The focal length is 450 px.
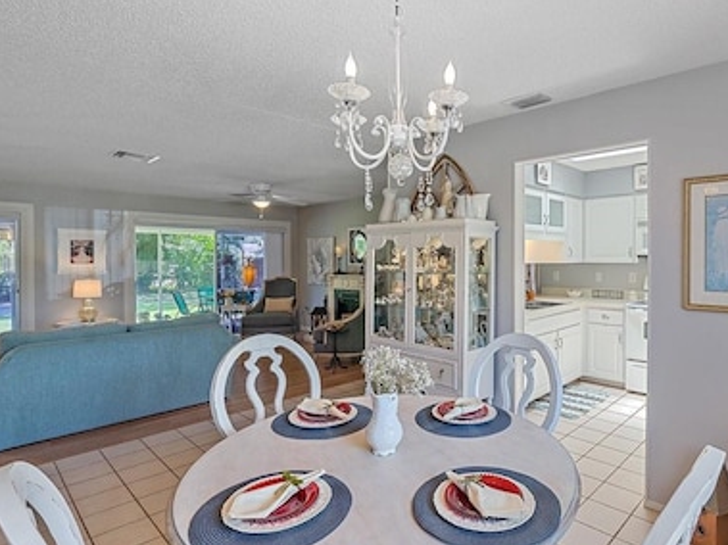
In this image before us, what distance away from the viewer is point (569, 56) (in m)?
2.07

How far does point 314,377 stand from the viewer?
2.50 m

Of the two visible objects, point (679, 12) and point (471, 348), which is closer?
point (679, 12)

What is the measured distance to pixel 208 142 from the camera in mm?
4271

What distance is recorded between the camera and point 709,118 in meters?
2.00

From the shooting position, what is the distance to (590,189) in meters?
4.73

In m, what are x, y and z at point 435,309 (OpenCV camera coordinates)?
(0.59, 0.29, 3.41)

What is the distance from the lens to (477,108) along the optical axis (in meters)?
2.91

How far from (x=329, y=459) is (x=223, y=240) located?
7.87 meters

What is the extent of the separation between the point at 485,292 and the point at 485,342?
373 mm

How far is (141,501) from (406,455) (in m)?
2.13

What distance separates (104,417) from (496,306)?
3362 millimetres

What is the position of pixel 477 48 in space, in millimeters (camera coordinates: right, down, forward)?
(564, -1063, 2090)

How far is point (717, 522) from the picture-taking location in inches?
70.1

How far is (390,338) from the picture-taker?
12.3 feet

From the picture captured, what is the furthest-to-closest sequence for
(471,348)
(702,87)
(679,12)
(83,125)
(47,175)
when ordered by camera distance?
(47,175) → (83,125) → (471,348) → (702,87) → (679,12)

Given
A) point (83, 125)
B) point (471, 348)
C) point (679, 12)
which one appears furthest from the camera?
point (83, 125)

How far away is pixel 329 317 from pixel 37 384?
3.58 m

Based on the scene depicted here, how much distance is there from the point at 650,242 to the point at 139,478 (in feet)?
11.4

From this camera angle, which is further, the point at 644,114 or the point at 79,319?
the point at 79,319

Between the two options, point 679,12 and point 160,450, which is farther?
point 160,450

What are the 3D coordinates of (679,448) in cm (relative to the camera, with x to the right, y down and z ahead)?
(173, 97, 213)

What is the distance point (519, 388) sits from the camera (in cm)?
335
